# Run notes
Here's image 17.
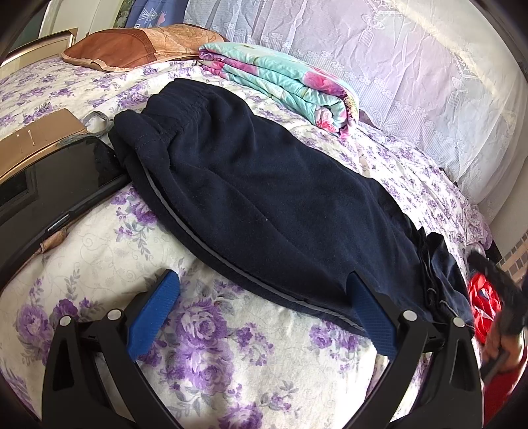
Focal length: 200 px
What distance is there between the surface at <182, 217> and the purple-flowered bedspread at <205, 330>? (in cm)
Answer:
5.8 cm
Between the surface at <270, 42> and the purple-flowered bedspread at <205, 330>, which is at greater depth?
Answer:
The surface at <270, 42>
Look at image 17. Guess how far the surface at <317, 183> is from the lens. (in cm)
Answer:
17.3 cm
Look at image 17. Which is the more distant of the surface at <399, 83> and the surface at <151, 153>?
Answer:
The surface at <399, 83>
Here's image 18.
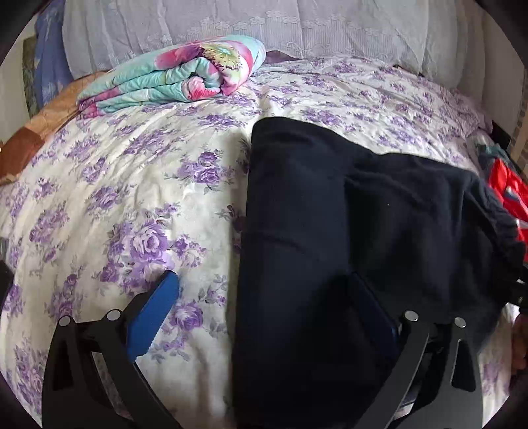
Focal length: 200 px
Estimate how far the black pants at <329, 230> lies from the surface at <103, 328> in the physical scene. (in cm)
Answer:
12.3 cm
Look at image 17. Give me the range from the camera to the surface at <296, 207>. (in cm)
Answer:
14.6 cm
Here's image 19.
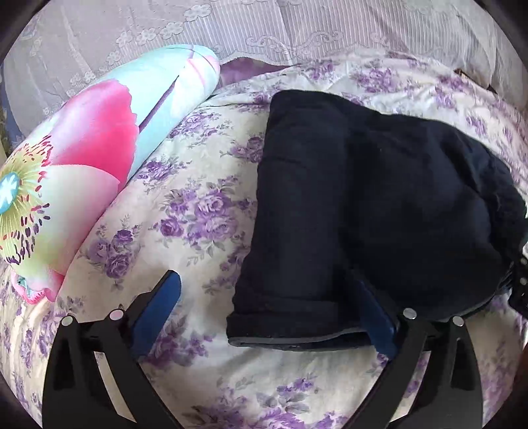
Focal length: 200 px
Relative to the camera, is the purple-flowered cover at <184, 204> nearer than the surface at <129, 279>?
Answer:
No
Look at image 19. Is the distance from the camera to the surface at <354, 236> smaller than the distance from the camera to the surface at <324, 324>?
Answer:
No
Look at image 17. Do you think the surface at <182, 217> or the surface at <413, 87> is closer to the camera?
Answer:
The surface at <182, 217>
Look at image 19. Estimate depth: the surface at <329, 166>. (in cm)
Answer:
13.2 cm
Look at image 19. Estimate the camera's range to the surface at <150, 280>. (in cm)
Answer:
11.1 cm
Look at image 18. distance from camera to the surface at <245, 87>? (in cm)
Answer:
33.9 cm
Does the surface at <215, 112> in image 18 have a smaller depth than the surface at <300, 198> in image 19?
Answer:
No
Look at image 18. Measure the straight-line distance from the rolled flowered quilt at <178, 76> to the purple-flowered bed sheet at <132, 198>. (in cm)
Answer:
28.0 cm
